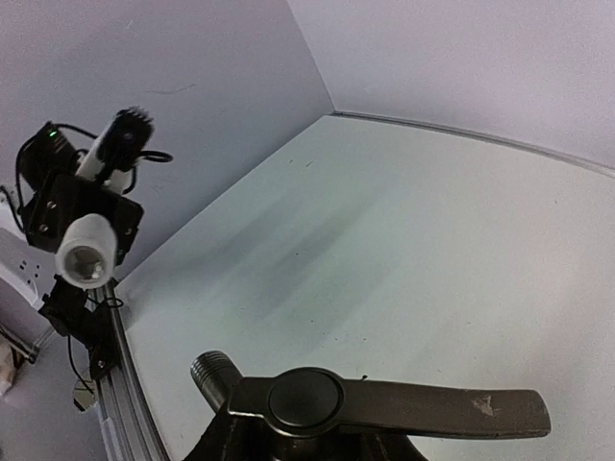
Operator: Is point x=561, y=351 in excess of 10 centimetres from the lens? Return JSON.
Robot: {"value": true}
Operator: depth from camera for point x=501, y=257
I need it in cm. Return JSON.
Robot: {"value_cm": 35.3}
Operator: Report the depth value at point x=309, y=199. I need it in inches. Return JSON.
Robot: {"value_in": 24.1}
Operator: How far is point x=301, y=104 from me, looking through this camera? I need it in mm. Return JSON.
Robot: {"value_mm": 852}
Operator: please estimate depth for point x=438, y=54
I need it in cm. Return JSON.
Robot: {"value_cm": 52.1}
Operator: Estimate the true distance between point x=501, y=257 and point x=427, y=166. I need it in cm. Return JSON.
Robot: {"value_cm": 23.3}
